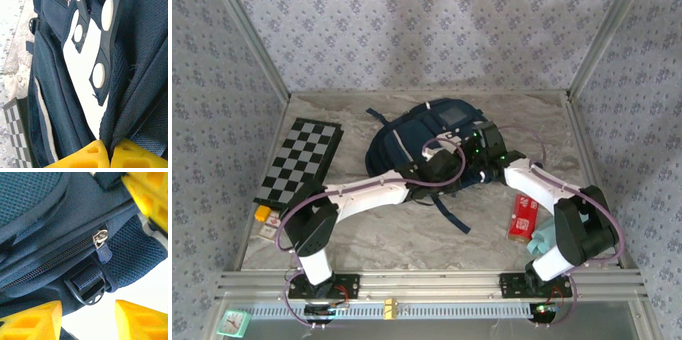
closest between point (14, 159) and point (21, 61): point (21, 61)
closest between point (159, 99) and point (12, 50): point (159, 99)
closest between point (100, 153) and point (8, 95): point (100, 153)
